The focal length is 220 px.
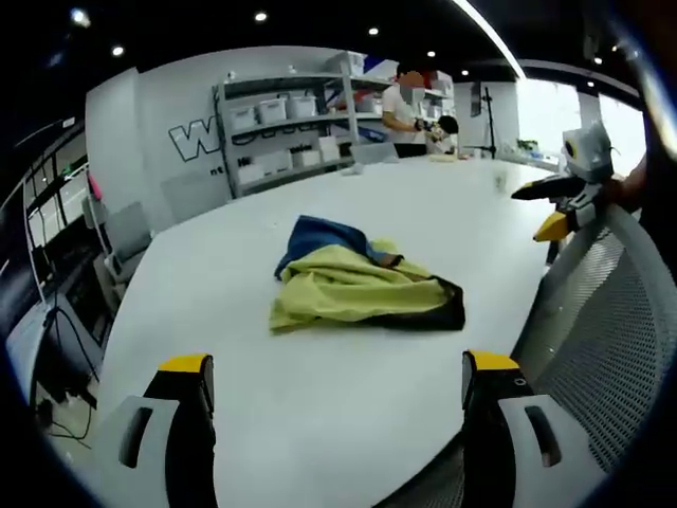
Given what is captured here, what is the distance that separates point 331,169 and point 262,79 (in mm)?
1642

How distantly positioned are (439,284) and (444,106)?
503.6 centimetres

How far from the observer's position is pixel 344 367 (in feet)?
0.666

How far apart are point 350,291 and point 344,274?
0.096 ft

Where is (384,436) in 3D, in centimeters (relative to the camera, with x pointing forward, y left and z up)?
(13.4, -3.4, -14.7)

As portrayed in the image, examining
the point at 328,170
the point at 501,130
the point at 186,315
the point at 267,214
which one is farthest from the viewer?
the point at 501,130

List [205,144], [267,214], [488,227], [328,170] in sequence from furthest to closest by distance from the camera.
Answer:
[328,170], [205,144], [267,214], [488,227]

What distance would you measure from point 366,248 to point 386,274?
6.4cm

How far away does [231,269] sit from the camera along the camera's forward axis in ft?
1.351

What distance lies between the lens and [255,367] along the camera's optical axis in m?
0.209

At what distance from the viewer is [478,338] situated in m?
0.201

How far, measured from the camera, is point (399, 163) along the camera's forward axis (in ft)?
4.584

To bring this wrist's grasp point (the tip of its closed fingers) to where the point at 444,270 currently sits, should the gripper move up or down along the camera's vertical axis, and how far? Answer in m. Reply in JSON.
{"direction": "up", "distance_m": 0.025}

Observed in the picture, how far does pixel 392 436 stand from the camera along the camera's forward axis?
0.133m

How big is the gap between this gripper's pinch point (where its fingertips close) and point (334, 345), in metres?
0.116

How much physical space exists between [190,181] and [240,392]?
5.231 ft

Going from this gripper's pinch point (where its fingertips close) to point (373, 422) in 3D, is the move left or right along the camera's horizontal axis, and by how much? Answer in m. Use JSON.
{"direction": "right", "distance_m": 0.029}

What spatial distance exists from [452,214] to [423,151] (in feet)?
5.451

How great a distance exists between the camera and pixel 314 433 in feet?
0.470

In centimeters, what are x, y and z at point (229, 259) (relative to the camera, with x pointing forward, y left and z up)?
(45.2, 25.0, -1.3)

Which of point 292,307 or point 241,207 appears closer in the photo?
point 292,307

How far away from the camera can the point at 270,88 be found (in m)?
2.096

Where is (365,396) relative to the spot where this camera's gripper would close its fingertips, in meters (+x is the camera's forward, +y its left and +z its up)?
(0.047, -0.023, -0.077)

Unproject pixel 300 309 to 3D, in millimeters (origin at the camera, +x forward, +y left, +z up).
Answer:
(247, 47, -63)

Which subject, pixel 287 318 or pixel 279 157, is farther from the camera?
pixel 279 157

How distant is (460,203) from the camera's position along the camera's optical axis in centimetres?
57.2

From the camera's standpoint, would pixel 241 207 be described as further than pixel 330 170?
No
